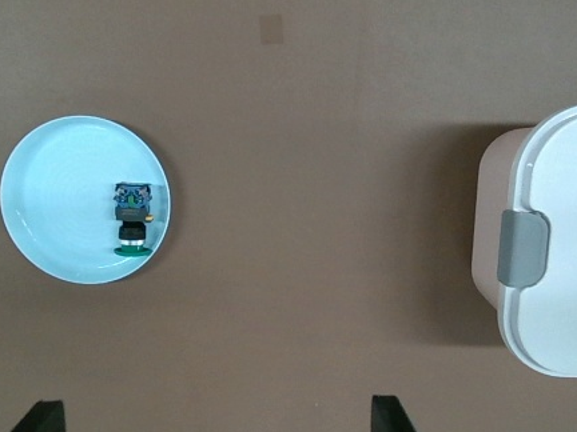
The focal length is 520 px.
Estimate depth: the spot at (489, 96). Depth: 22 inches.
Guess how far the spot at (346, 116) is from the lens. Depth: 22 inches.
dist the spot at (293, 374) to the spot at (382, 299)? 5 inches
How far away does the spot at (158, 415) sit from the point where this was shot? 24 inches.
What distance is the spot at (382, 299) from the camera at? The depth is 24 inches.
What's the camera depth reading for the spot at (401, 347)? The depth is 24 inches.
What's the distance between the spot at (346, 116) and the spot at (124, 184)? Around 10 inches, point to point.
Need depth of the spot at (124, 184) from the camera. I'd say 21 inches.
